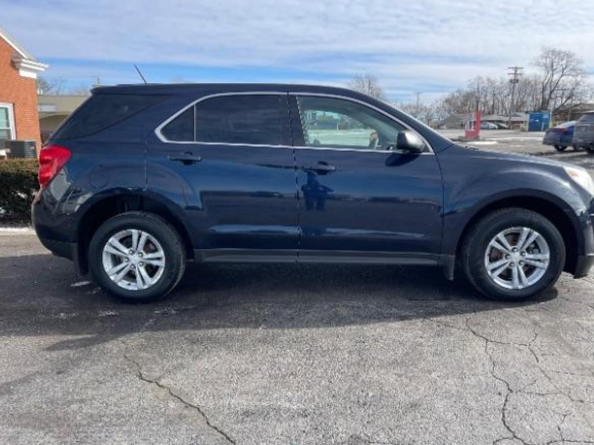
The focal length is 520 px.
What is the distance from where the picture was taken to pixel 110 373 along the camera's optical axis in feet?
10.8

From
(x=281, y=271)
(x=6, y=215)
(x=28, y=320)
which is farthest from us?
(x=6, y=215)

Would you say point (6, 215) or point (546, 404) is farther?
point (6, 215)

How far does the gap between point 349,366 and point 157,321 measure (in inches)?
65.6

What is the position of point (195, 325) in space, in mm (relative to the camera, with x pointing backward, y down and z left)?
(-4074, 808, 790)

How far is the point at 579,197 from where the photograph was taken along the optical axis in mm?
4452

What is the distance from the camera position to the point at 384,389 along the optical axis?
309cm

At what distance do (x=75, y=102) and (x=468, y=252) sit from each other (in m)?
51.0

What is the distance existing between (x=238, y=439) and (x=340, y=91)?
9.85ft

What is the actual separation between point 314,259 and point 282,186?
690 mm

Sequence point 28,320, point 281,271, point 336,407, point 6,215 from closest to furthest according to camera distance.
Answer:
point 336,407
point 28,320
point 281,271
point 6,215

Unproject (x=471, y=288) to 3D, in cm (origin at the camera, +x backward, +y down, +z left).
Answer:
(-492, 63, -166)

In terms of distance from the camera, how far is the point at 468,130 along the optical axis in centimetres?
4822

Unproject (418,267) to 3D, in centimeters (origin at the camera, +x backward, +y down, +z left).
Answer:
(-562, 49, -131)

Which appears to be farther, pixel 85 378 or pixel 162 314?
pixel 162 314

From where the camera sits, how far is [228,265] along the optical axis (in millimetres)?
5786

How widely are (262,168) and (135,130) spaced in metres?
1.13

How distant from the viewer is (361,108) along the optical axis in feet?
14.7

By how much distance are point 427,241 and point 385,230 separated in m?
0.37

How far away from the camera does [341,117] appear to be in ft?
14.7

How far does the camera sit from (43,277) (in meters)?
5.36

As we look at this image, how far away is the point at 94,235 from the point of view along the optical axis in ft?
14.7

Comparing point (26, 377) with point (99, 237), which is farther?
point (99, 237)
